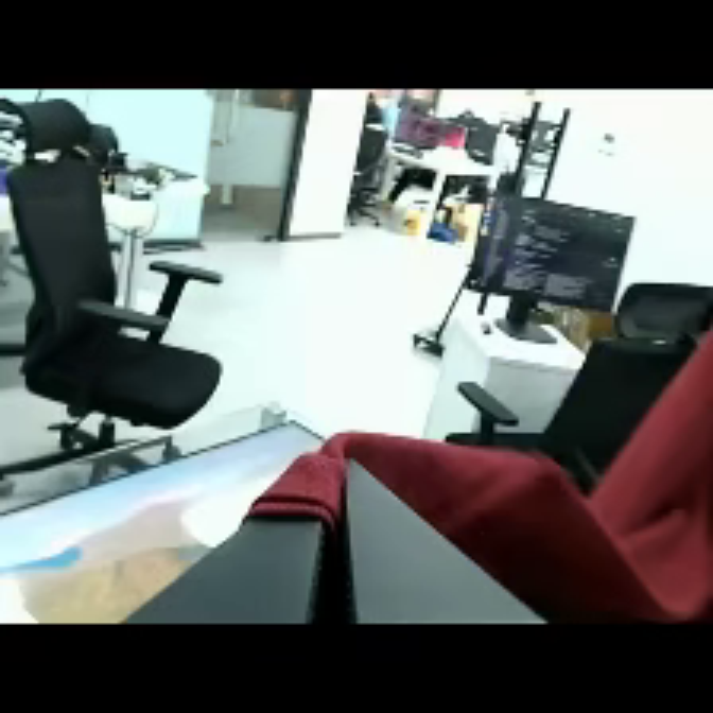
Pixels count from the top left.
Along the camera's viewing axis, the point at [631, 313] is 7.0 ft out.
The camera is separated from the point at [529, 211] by 9.1 ft.
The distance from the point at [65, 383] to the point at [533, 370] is 5.2 ft.
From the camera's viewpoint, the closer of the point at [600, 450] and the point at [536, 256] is the point at [600, 450].
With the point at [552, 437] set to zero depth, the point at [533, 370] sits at 2.2 ft.
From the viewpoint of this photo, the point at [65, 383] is 7.2 ft away.
